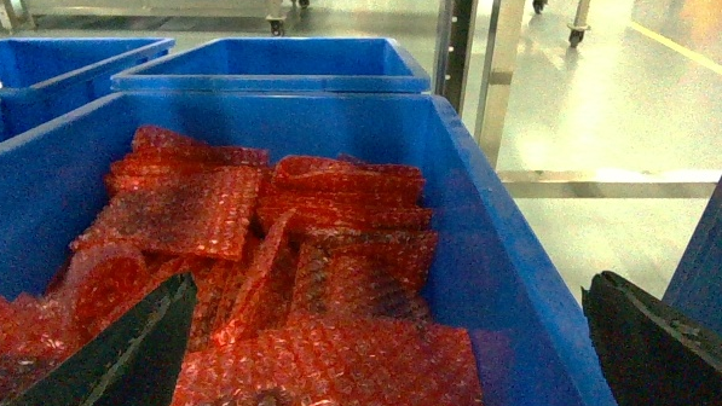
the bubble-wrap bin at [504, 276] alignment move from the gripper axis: right 6.4 cm, down 8.2 cm
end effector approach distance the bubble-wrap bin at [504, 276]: 9.5 cm
